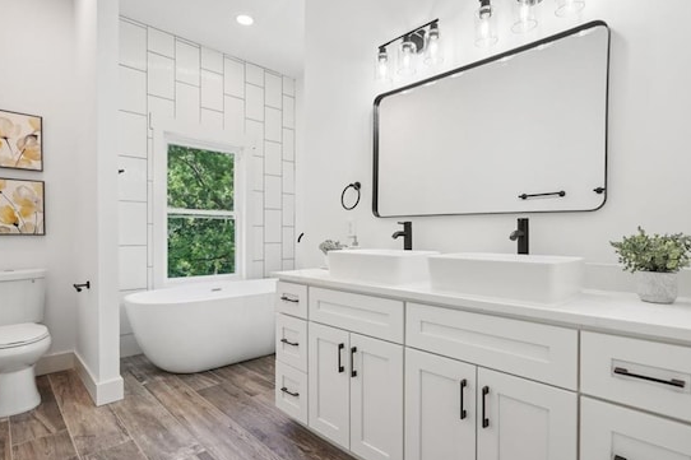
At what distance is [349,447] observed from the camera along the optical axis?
5.58ft

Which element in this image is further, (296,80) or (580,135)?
(296,80)

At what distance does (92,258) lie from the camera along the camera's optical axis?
247 cm

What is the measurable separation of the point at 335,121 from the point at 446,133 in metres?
0.88

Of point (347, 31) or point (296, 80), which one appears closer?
point (347, 31)

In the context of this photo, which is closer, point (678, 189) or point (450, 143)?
point (678, 189)

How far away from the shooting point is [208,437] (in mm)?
1979

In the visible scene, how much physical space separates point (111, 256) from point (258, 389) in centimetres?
130

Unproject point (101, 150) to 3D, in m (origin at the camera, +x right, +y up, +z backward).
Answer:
(-1.54, 0.49, -2.38)

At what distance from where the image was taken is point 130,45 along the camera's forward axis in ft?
10.8

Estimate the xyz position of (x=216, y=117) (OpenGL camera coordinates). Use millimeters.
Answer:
(-1313, 1133, -3856)

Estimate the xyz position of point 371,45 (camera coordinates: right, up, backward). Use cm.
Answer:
(16, 114, -238)

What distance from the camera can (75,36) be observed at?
116 inches

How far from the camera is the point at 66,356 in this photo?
2936mm

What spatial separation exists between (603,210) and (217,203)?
3442 mm

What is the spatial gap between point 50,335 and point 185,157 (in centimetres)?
192

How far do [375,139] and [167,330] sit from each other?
6.48 feet

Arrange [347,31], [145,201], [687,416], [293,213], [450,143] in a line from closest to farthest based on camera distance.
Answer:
1. [687,416]
2. [450,143]
3. [347,31]
4. [145,201]
5. [293,213]

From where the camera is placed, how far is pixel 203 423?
83.6 inches

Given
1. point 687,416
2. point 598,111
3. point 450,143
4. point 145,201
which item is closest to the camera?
point 687,416

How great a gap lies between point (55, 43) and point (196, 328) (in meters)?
2.48

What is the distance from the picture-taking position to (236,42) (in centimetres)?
370

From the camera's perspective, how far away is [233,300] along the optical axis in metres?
2.93
